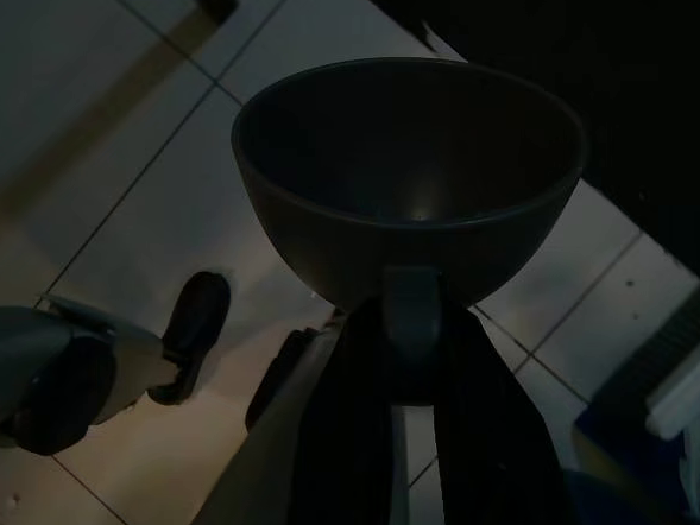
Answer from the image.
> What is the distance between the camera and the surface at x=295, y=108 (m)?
~0.161 m.
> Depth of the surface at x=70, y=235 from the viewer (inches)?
~25.9 in.
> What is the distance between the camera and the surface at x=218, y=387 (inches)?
~25.3 in.
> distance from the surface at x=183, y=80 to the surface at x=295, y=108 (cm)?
~54.9 cm.
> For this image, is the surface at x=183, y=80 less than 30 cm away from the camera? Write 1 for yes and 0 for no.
0
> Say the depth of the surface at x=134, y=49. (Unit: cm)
~64.2 cm.
